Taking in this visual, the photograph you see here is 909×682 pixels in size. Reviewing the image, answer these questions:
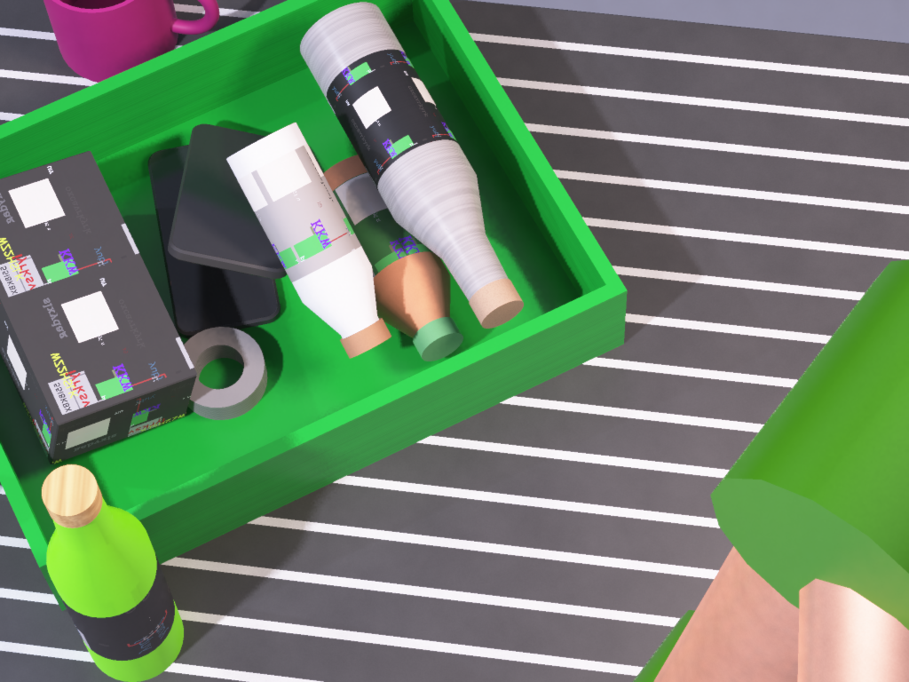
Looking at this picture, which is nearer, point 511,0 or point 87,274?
point 87,274

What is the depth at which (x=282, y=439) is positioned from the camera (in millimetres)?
1473

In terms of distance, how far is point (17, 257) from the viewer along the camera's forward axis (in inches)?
59.37

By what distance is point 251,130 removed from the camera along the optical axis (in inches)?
65.26

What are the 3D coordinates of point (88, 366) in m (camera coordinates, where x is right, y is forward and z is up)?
(-0.226, 1.487, -0.016)

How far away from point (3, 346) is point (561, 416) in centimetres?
35.9

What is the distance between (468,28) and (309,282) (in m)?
0.289

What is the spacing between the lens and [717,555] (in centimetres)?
150.9

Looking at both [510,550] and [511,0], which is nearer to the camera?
[510,550]

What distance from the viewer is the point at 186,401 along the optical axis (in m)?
1.535

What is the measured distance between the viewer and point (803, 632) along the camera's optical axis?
36.11 inches

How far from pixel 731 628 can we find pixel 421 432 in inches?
19.66

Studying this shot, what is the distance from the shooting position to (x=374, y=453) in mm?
1534

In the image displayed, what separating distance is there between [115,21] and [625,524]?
1.575ft

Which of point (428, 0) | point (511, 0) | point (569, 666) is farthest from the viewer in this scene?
point (511, 0)

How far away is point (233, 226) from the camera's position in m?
1.542

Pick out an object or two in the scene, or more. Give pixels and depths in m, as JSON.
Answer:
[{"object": "box", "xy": [82, 313], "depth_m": 1.501}]

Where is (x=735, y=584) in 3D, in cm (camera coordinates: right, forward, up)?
(12.2, 104.6, -10.6)
